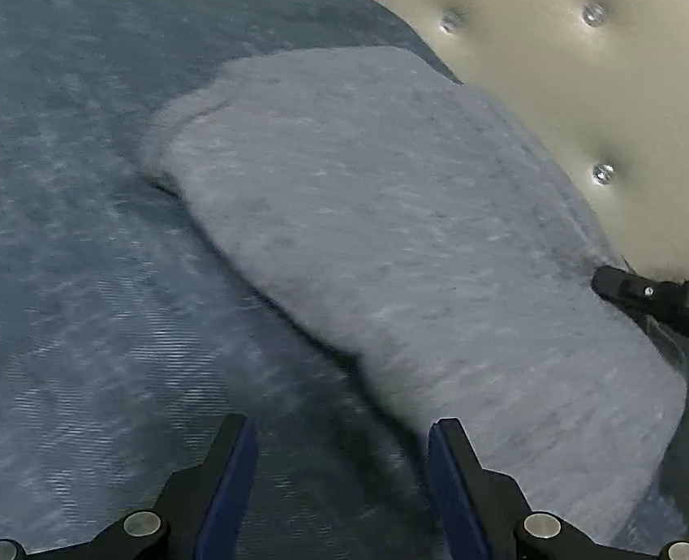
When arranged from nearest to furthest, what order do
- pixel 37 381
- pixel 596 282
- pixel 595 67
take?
pixel 37 381 → pixel 596 282 → pixel 595 67

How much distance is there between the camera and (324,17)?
1.312 ft

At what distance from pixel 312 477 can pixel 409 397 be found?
51 millimetres

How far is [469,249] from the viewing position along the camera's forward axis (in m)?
0.227

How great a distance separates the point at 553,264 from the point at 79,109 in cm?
27.1

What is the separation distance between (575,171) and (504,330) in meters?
0.273

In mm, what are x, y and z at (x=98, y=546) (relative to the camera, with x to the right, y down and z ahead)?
(-38, 40, 64)

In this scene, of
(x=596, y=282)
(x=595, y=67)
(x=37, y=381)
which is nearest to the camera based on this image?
(x=37, y=381)

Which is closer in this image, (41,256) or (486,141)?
(41,256)

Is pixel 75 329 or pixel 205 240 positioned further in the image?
pixel 205 240

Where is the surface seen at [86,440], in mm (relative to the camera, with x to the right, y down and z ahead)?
(-94, 57, 162)

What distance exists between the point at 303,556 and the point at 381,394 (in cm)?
6.8

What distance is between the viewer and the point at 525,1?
369 millimetres

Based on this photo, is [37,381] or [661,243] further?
[661,243]

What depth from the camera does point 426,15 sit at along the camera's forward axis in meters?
0.431

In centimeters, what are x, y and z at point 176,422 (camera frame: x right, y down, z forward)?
(-6.3, 5.3, 18.0)

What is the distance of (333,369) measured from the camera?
0.708 ft

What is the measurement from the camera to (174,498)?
83mm

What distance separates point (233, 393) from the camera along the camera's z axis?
194 millimetres

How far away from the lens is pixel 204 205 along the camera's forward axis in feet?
0.706

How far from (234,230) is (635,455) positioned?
199 millimetres

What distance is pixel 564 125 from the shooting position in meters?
0.397

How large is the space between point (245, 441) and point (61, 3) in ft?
1.177
